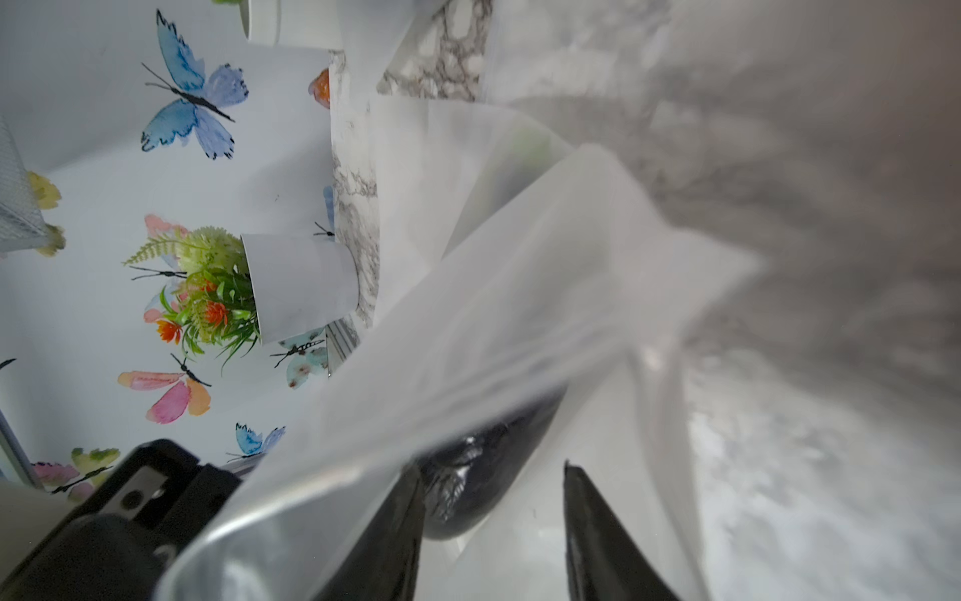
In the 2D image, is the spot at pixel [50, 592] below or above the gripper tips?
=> below
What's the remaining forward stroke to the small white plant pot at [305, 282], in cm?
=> 29.5 cm
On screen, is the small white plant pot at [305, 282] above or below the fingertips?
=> above
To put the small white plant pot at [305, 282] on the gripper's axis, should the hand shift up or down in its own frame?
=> down
